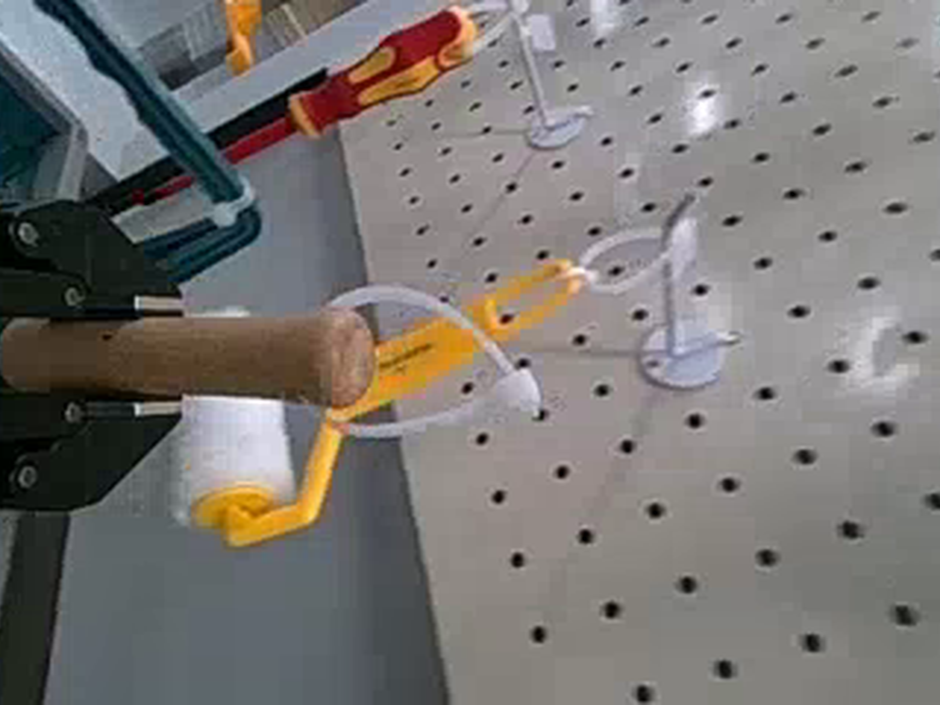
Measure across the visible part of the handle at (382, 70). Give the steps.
Actual size ≈ 2.5 cm
Edges: (374, 54), (395, 96)
Size in pixels = sqrt((395 - 374)^2 + (96 - 54)^2) = 47 px
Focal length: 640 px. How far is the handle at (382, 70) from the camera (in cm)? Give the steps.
Depth = focal length * actual size / size in pixels = 640 * 2.5 / 47 = 34.0 cm
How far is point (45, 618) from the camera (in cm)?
38.2
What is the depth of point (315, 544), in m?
0.340
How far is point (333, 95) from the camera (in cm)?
32.4
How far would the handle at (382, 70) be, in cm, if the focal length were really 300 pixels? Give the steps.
Depth = focal length * actual size / size in pixels = 300 * 2.5 / 47 = 16.0 cm
